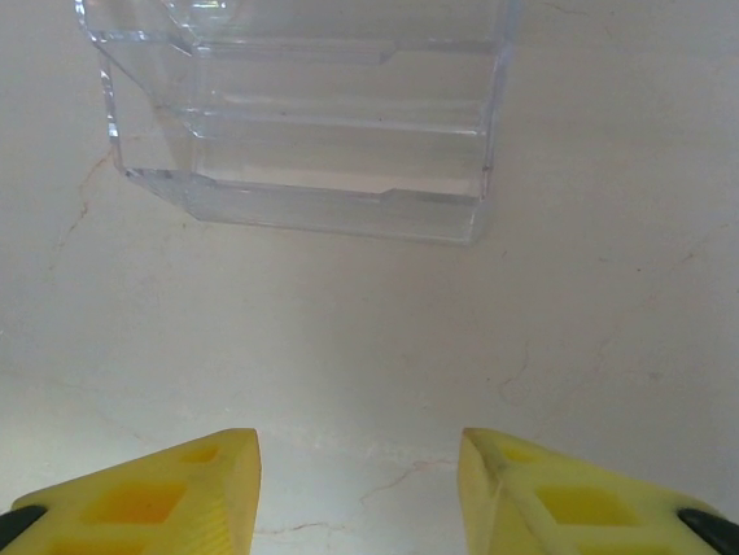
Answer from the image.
The point at (236, 287) or the point at (691, 136), which one's closer?
[A] the point at (236, 287)
[B] the point at (691, 136)
B
Need depth of the point at (16, 306) from the camera.
[A] 109 millimeters
[B] 29 millimeters
[C] 210 millimeters
[D] 56 millimeters
C
Could you estimate how far the point at (132, 178) is from the camera?
[A] 93 millimeters
[B] 188 millimeters
[C] 46 millimeters
B
Is the separation between the point at (169, 112) and the camera under 70 millimeters?
[A] No
[B] Yes
A
Along the viewing direction, how far away is the point at (49, 551)?
[A] 56 millimeters
[B] 79 millimeters
A
In this picture, how far from the camera is the point at (307, 34)?
[A] 780 millimeters
[B] 359 millimeters
[C] 1695 millimeters
[D] 165 millimeters
D
